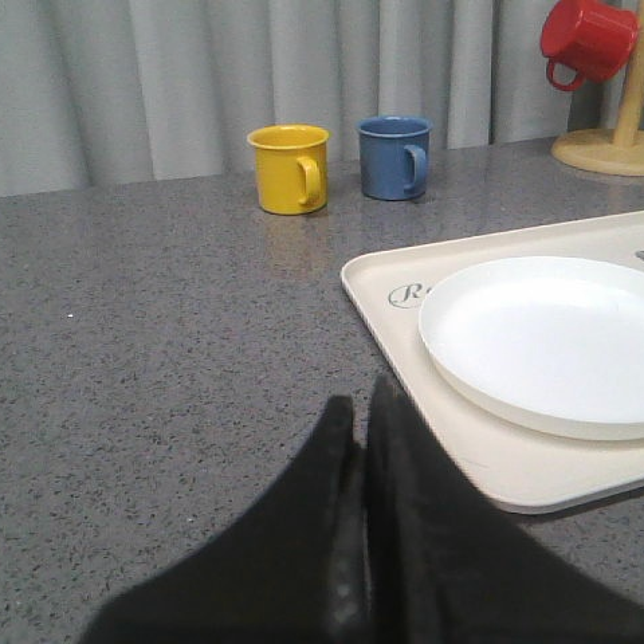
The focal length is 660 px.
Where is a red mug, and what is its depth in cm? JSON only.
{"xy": [588, 34], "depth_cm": 64.9}
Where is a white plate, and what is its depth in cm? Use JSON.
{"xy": [573, 348], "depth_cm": 40.7}
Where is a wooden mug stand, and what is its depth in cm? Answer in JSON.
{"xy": [629, 150], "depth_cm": 74.4}
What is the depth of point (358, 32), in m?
0.73
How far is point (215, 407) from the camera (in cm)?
36.9
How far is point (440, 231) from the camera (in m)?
0.58
